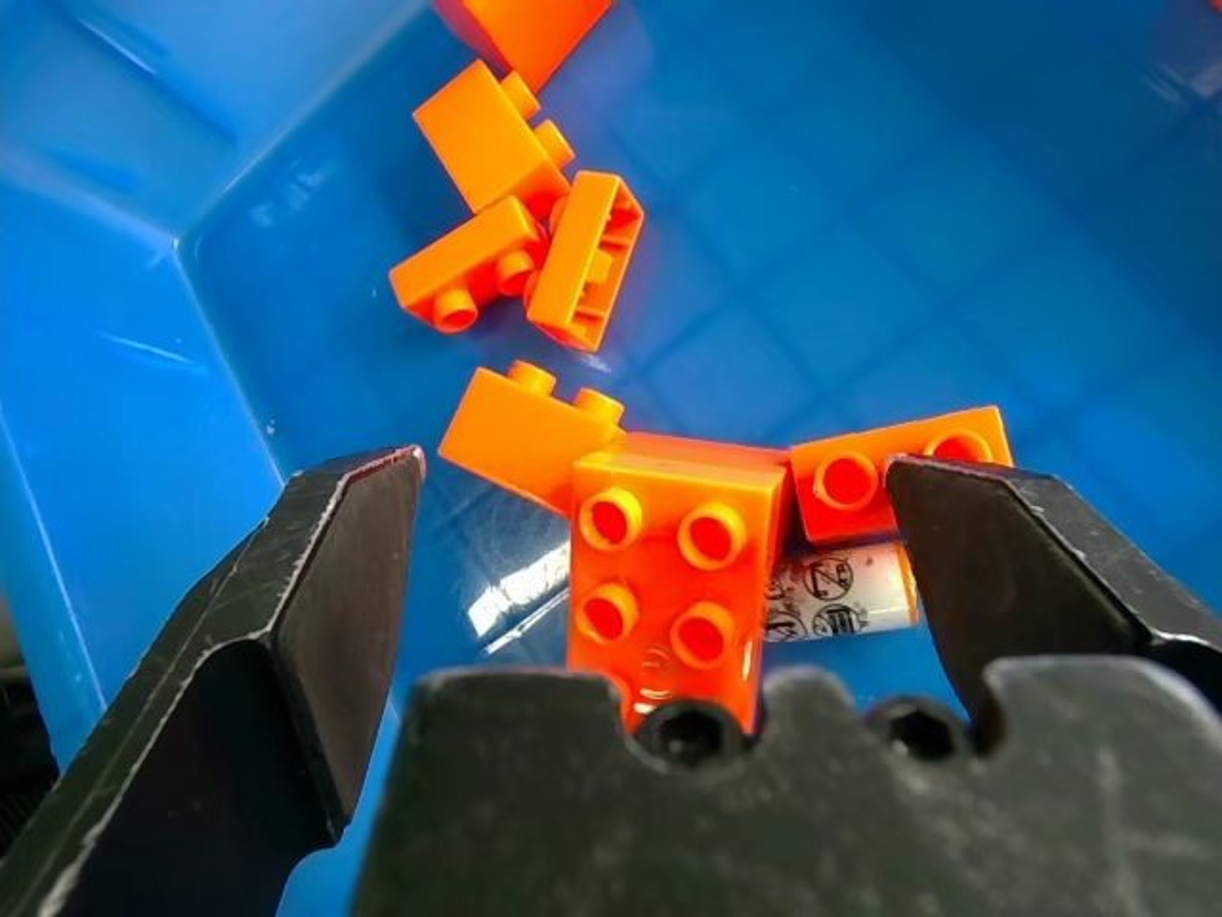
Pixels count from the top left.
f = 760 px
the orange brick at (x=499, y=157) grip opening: 2 centimeters
